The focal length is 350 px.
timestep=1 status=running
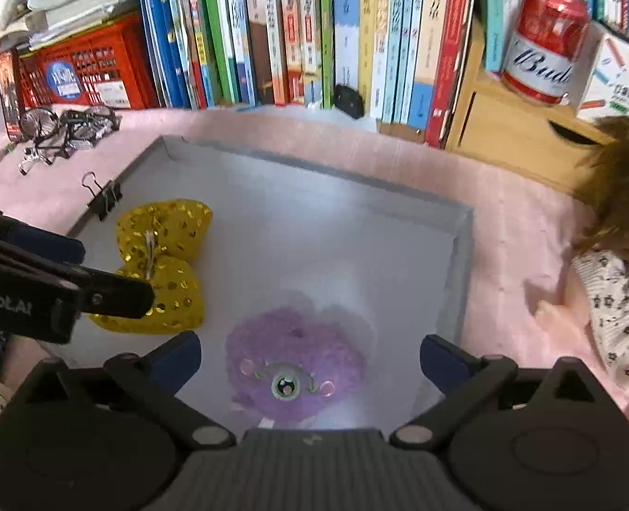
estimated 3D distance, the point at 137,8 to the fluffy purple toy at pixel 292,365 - 421 millimetres
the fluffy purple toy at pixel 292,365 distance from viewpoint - 181 millimetres
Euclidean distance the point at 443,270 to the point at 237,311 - 154 millimetres
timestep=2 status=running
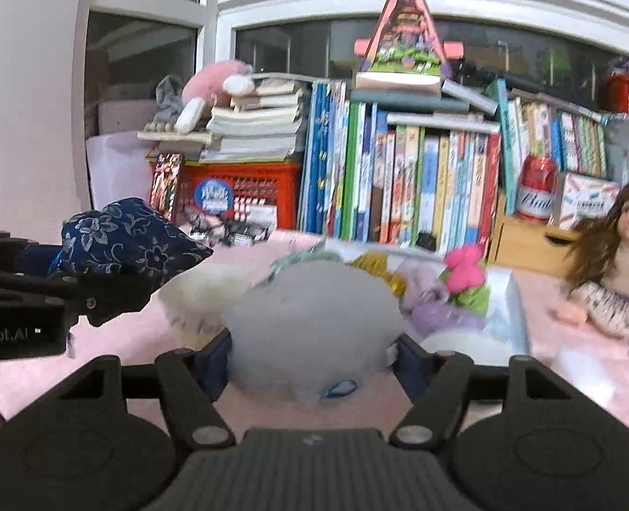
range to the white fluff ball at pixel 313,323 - 127 millimetres
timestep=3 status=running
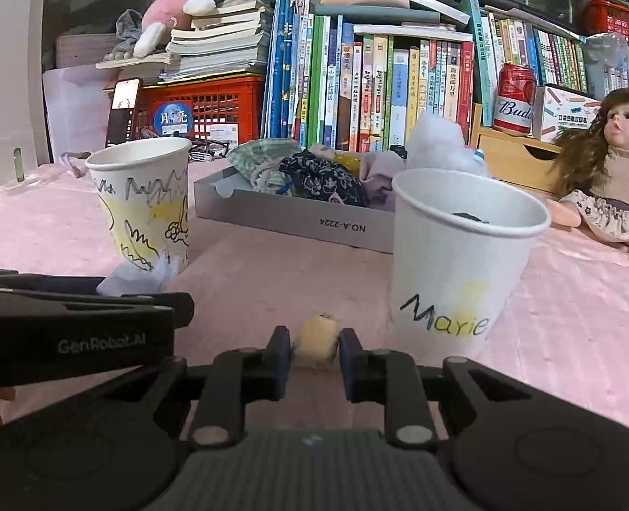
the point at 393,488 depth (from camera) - 43 millimetres
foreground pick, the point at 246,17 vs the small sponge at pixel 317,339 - The small sponge at pixel 317,339
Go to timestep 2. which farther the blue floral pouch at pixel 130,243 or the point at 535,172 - The point at 535,172
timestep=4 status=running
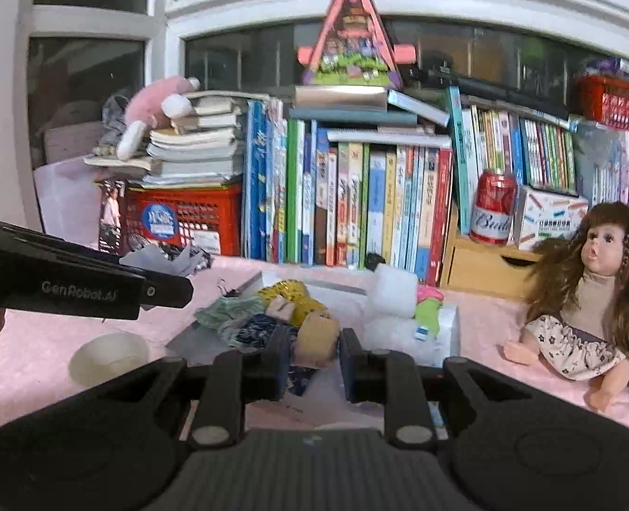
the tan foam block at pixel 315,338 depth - 135 millimetres
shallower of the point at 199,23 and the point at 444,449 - The point at 444,449
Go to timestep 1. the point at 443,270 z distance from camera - 254 millimetres
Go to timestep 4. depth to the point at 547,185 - 477 millimetres
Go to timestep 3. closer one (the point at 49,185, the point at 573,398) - The point at 573,398
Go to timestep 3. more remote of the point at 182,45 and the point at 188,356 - The point at 182,45
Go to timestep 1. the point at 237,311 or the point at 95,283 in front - The point at 95,283
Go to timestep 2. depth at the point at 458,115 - 546 millimetres
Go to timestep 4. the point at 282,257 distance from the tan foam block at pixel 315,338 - 530 millimetres
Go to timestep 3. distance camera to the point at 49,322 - 74 millimetres
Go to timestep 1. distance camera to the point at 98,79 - 375 millimetres
